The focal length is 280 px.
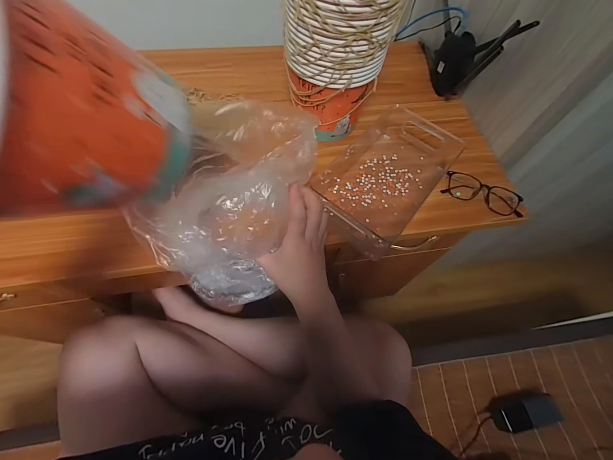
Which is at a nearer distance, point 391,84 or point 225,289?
point 225,289

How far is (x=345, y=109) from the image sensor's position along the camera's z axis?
0.492m

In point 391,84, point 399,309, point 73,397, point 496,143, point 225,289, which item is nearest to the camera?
point 225,289

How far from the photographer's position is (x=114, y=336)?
50.1cm

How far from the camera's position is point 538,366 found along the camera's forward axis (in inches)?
26.05

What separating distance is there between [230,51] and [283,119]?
1.507 ft

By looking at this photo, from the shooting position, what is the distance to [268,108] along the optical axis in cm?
29.8

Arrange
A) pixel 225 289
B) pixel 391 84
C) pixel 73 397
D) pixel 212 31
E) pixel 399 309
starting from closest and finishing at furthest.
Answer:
pixel 225 289, pixel 73 397, pixel 212 31, pixel 391 84, pixel 399 309

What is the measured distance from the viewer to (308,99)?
1.579 ft

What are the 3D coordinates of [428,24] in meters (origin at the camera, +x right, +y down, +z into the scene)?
(0.286, -0.483, 0.663)

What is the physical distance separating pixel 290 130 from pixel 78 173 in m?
0.204

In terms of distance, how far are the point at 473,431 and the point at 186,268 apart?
2.298 ft

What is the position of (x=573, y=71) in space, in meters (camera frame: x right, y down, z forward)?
(0.394, -0.234, 0.415)

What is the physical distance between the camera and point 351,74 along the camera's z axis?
1.382ft

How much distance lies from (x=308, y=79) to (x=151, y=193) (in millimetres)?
322

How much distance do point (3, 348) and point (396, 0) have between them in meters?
1.501

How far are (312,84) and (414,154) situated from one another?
0.795 ft

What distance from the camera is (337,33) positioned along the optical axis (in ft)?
1.224

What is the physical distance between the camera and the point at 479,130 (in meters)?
0.603

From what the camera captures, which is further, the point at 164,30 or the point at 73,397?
the point at 164,30

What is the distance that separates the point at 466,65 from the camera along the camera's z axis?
55.7 cm

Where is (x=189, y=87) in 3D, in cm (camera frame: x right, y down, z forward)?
(-24.0, -29.1, 57.7)
